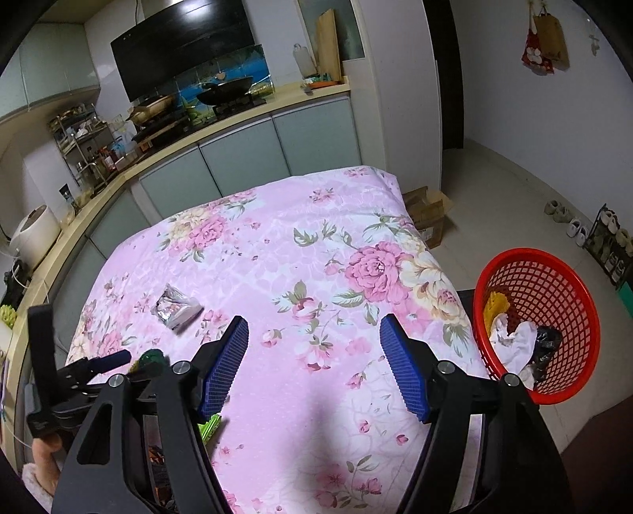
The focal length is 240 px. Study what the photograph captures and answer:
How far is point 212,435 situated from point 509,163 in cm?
240.3

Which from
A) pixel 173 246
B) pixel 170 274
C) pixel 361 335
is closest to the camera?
pixel 361 335

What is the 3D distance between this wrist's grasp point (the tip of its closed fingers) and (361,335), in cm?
10.3

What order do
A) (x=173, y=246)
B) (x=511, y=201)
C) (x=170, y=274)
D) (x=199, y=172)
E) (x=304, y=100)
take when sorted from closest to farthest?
1. (x=170, y=274)
2. (x=173, y=246)
3. (x=304, y=100)
4. (x=199, y=172)
5. (x=511, y=201)

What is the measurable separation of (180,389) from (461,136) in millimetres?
2631

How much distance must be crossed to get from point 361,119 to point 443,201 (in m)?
0.55

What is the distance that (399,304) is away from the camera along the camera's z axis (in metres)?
0.23

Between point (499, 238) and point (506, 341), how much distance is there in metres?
1.14

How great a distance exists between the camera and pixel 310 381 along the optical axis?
0.20 meters

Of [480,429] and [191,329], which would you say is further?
[191,329]

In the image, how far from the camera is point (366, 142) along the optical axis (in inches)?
41.45

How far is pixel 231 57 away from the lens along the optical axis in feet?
3.51

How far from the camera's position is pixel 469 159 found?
67.27 inches

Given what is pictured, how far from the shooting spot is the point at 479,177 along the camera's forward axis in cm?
148.7

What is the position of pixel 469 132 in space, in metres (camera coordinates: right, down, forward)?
(1.513, -1.243, 1.782)

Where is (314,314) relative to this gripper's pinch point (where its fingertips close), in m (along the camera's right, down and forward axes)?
(-0.001, 0.020, 0.117)

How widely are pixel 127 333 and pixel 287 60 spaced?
166.3cm

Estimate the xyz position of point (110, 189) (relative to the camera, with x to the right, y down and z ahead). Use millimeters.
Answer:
(-918, -315, 776)

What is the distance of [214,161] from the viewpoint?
102.5cm

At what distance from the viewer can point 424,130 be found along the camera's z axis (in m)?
0.88

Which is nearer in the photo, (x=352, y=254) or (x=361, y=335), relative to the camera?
(x=361, y=335)

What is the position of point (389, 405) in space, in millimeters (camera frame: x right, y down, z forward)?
(60, 117, 163)

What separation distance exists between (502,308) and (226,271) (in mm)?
401

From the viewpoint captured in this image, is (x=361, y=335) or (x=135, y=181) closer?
(x=361, y=335)

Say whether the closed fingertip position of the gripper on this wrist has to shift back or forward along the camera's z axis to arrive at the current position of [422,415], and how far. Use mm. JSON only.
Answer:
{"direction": "back", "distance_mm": 69}

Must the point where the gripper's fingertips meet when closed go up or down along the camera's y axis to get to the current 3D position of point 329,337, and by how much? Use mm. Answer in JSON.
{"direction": "down", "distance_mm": 38}

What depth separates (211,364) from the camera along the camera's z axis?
76 mm
